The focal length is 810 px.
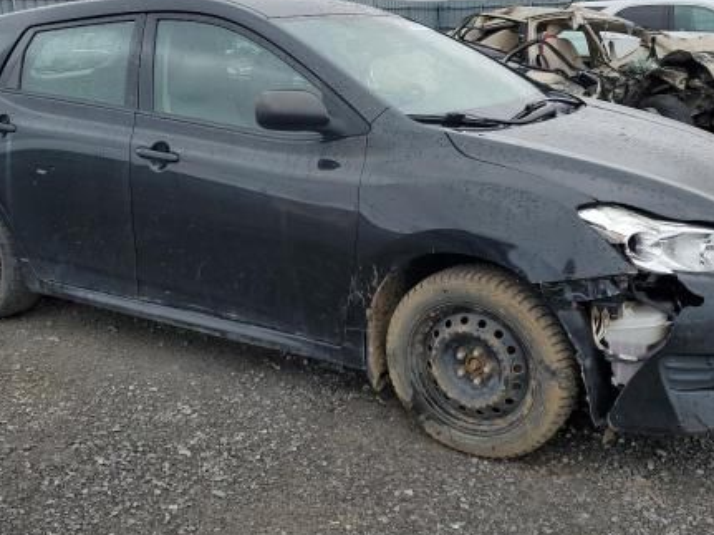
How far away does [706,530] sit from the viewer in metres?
2.62

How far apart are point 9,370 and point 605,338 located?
277 centimetres

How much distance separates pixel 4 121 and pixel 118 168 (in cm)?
86

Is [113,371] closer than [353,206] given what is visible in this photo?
No

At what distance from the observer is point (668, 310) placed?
8.69 feet

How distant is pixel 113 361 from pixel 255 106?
62.8 inches

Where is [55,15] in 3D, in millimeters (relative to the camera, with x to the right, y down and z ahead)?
(-1514, -1264, 4034)

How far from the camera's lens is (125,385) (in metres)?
3.71

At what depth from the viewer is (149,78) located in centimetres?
362

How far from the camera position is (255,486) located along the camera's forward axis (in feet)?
9.53

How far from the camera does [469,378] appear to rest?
3.03 meters

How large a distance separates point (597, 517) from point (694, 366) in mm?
593

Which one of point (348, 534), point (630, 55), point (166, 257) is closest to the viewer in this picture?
point (348, 534)

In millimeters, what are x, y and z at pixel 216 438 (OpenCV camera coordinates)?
(-556, 672, 3226)

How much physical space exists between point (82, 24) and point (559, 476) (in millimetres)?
2978

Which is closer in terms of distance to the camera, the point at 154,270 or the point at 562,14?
the point at 154,270

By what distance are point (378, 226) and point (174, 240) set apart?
1022 mm

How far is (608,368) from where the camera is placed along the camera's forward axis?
2.76m

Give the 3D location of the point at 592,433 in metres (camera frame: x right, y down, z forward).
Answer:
(0.92, 0.65, 3.21)

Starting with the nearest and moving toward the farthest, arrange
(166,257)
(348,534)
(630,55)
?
(348,534) < (166,257) < (630,55)

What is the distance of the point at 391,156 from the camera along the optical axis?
9.92ft

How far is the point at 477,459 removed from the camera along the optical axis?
3024mm
